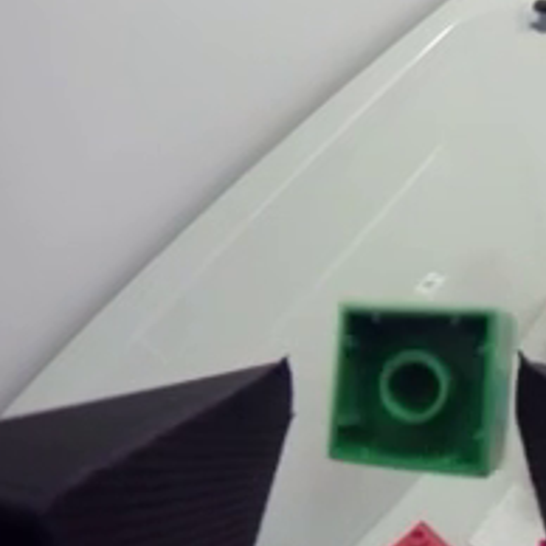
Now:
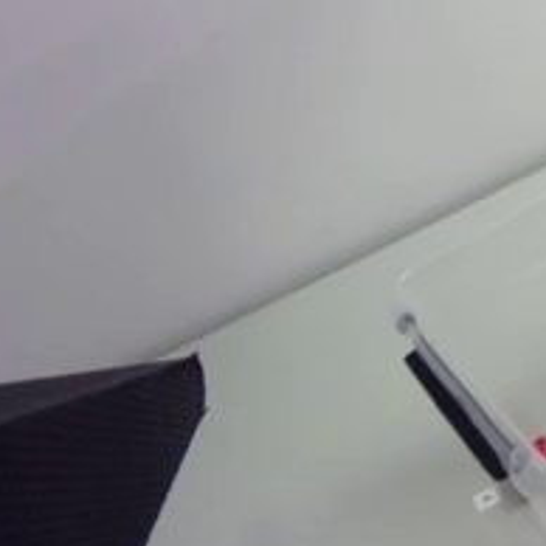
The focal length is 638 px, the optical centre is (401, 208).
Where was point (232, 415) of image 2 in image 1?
hidden
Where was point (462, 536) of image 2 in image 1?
out of view
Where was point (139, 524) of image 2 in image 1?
on the gripper
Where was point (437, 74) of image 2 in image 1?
[127, 58]
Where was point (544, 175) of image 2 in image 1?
[295, 142]
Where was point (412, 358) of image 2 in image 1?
out of view
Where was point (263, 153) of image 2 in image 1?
out of view
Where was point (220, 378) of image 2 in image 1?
hidden
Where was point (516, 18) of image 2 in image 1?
out of view
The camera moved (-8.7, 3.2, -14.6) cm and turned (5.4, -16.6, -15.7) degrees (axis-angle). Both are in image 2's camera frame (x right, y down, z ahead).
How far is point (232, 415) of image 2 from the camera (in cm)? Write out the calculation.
Match in image 1: hidden, so can't triangulate
Depth ~ 57.7 cm
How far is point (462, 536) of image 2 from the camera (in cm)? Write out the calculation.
Match in image 1: out of view, so can't triangulate
Depth ~ 39.2 cm
